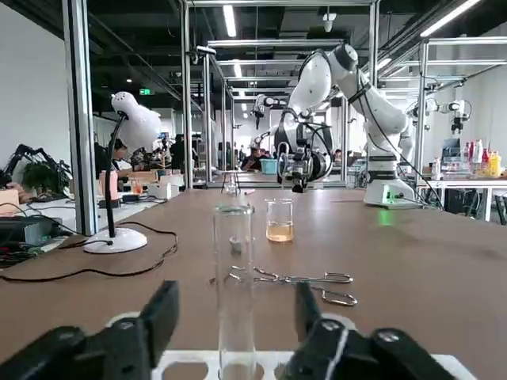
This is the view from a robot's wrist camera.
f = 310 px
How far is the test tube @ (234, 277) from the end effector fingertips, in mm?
10 mm
